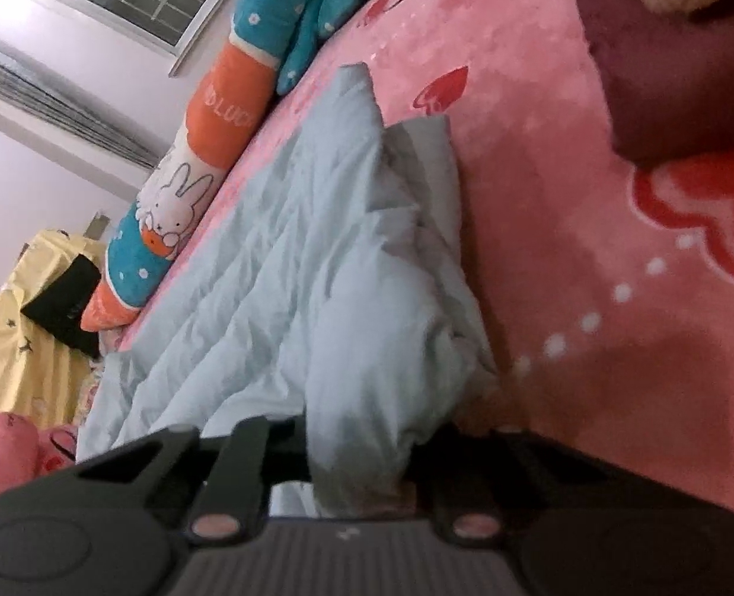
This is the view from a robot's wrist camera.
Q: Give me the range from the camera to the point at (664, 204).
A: about 13.9 centimeters
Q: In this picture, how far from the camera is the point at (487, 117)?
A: about 25.1 centimeters
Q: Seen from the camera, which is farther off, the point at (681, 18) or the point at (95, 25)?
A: the point at (95, 25)
